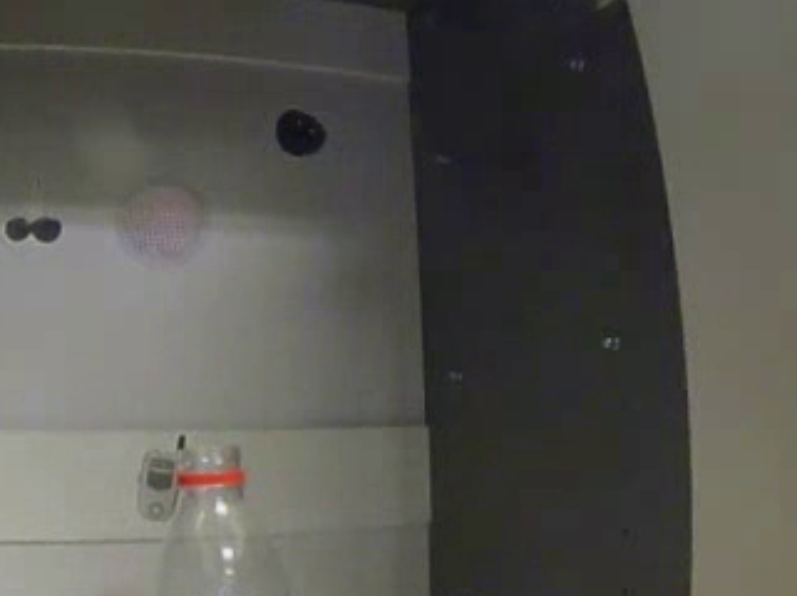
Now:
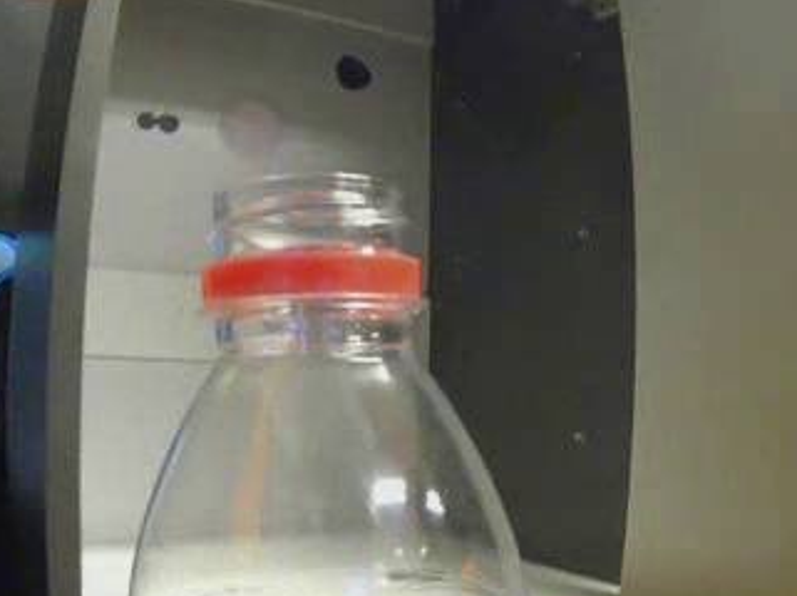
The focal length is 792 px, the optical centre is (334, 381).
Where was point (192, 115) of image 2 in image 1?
[78, 214]
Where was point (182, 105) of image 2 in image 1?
[64, 202]
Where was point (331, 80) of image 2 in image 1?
[269, 146]
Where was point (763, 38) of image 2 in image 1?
out of view
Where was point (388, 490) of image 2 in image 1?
moved
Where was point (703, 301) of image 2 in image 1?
out of view
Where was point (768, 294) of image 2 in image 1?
out of view
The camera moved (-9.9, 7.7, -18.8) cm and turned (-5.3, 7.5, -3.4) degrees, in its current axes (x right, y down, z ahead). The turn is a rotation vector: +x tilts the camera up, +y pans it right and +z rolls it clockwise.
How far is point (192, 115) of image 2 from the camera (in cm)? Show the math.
Same point in image 1: (78, 214)
Lens distortion: too large to triangulate
Depth: about 63.3 cm
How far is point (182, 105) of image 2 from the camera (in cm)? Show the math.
Same point in image 1: (64, 202)
Lens distortion: too large to triangulate
Depth: about 62.8 cm
